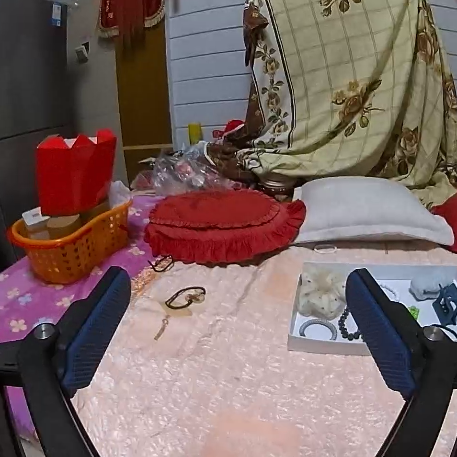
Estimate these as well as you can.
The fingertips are 257 mm off the bed.
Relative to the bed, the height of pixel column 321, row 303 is 26 mm.
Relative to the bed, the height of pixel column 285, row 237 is 42 mm.
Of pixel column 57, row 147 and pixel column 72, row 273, pixel column 72, row 273 is lower.
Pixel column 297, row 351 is 0 mm above the bed.
